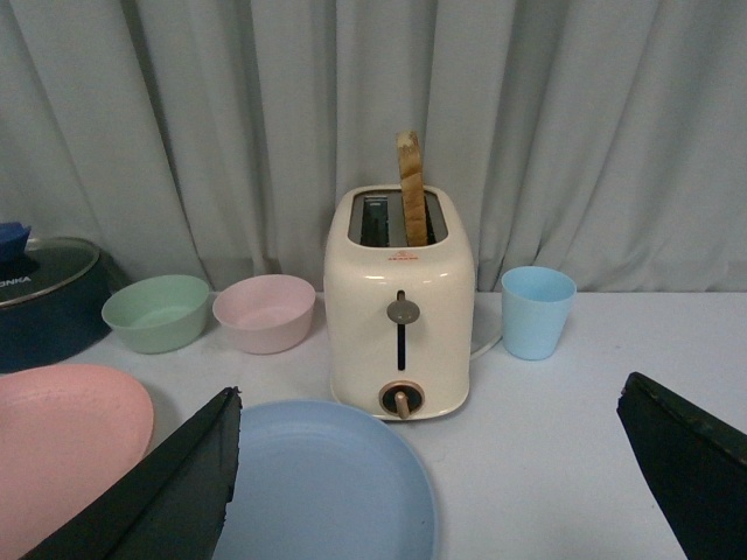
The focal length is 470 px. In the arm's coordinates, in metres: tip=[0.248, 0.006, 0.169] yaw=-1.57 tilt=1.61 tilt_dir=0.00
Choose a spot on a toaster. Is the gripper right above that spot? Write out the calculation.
Toaster: at (362, 327)
Where the gripper would land: below the picture
Error right in the picture: about -0.022 m
Error up in the picture: about 0.239 m
Picture right, in the arm's axes = (cos(yaw), sin(yaw)) = (cos(-1.57), sin(-1.57)) = (0.001, -1.000)
Picture up, in the arm's axes = (-sin(yaw), cos(yaw)) = (1.000, 0.001)
Move = error right * picture right + error up * picture up = -0.022 * (0.001, -1.000) + 0.239 * (1.000, 0.001) = (0.239, 0.022) m
New position = tip + move = (0.248, 0.006) + (0.239, 0.022) = (0.487, 0.028) m
Distance to move = sqrt(0.239^2 + 0.022^2) = 0.240 m
Lined up (within 0.02 m)? 0.240 >= 0.02, so no
